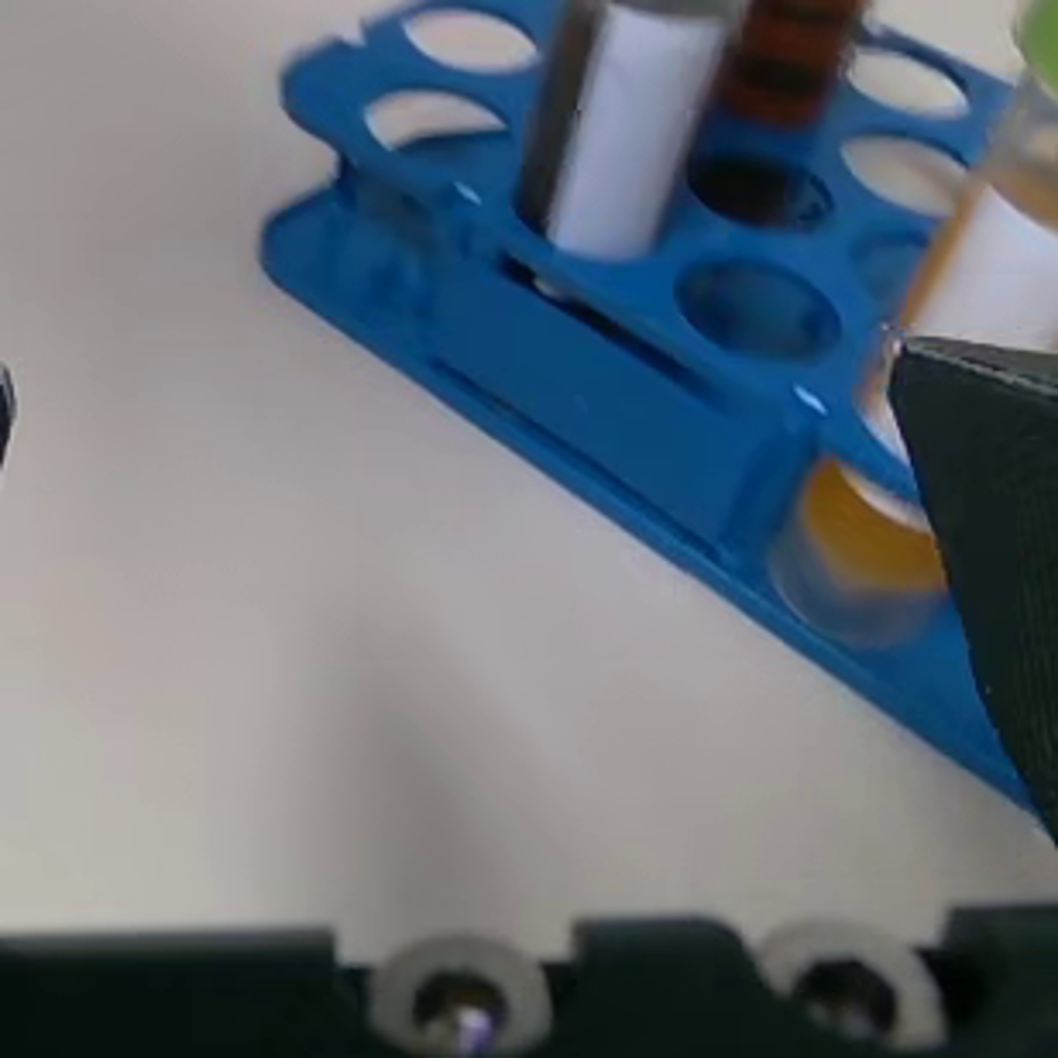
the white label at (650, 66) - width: 2 cm
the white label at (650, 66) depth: 21 cm
